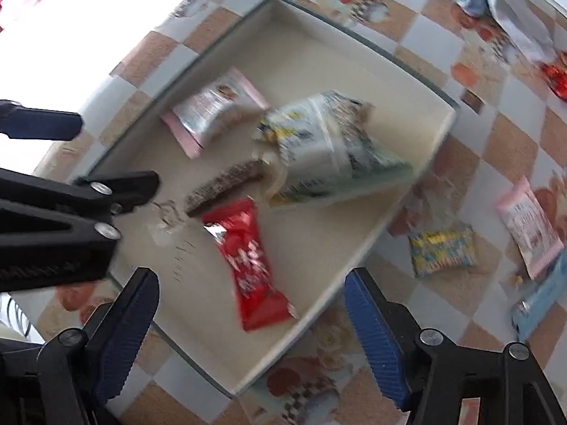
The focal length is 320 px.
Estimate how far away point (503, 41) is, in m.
0.274
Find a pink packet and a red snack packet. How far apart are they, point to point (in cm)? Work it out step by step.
Pink packet: pixel (516, 199), depth ≈ 21.6 cm
Red snack packet: pixel (234, 227), depth ≈ 23.8 cm
Gap across the image ≈ 24.9 cm
Depth gap = 23.8 - 21.6 = 2.2 cm
Straight-line distance = √(gap across the image² + depth gap²) = √(24.9² + 2.2²) = 25.0 cm
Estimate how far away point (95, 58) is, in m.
1.087
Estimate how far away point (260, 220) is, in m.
0.251
